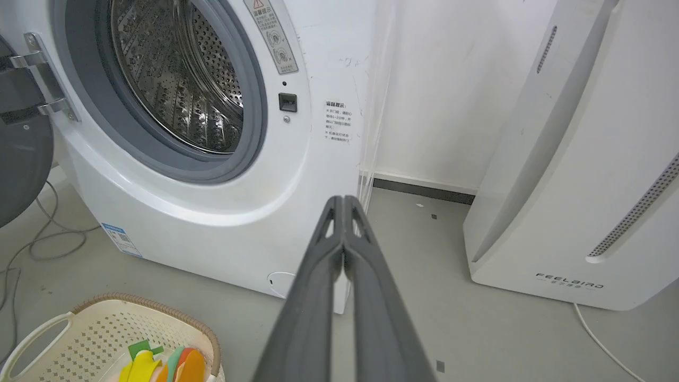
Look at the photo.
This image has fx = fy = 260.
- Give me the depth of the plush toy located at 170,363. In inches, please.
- 16.6 in
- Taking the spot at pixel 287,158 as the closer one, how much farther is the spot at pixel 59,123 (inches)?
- 2.3 in
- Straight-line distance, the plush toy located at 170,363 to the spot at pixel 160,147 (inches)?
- 14.9 in
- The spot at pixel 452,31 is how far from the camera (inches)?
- 25.3 in
